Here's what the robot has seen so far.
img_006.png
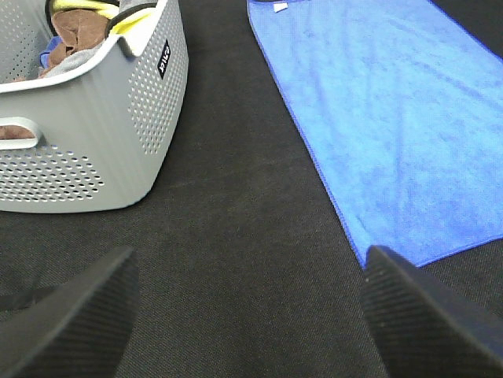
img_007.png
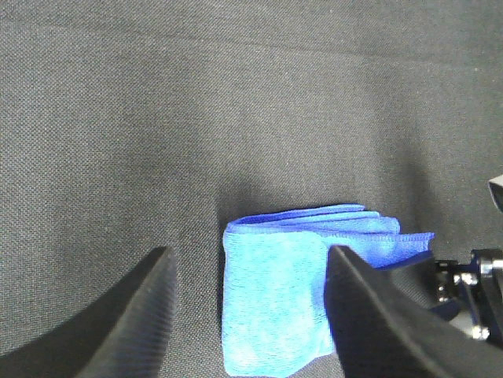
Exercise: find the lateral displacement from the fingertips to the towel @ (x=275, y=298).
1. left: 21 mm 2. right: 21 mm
2
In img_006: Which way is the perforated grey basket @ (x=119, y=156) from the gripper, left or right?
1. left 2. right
1
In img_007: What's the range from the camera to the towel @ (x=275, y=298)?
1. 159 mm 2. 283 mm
2
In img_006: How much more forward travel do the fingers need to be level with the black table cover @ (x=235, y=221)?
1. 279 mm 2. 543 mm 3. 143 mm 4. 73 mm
1
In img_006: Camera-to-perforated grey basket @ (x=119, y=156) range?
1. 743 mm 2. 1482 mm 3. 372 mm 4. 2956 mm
3
